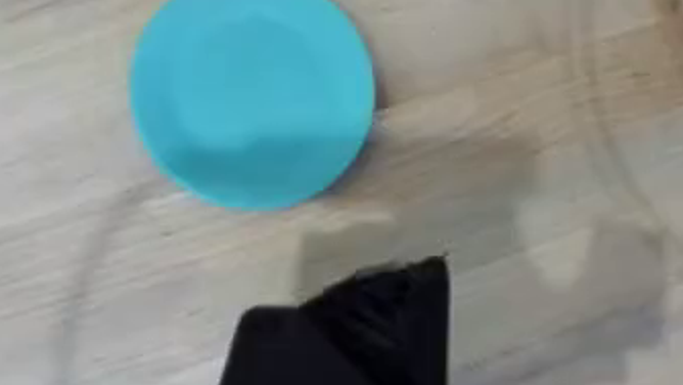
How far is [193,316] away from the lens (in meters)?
0.376

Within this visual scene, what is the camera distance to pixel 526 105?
0.380m

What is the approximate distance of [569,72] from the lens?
38.1 centimetres

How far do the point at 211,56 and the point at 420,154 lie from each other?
0.112 m

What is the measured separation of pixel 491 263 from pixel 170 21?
0.644ft

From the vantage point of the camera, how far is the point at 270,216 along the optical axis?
37.8cm

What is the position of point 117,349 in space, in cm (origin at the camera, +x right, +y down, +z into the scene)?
(-10.6, 7.6, 37.6)

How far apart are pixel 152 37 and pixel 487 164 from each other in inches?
6.84

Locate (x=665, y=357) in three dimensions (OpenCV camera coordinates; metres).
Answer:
(0.173, 0.088, 0.376)

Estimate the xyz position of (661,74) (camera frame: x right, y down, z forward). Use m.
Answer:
(0.171, -0.063, 0.381)

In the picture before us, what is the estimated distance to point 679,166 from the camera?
379 mm

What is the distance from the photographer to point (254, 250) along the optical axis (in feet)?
1.238

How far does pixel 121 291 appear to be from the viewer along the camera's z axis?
377 millimetres

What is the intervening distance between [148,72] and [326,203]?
10.4cm

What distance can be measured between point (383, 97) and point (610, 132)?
121mm

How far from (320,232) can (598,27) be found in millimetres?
180

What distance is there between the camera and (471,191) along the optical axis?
1.242 feet

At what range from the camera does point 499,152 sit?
379 millimetres
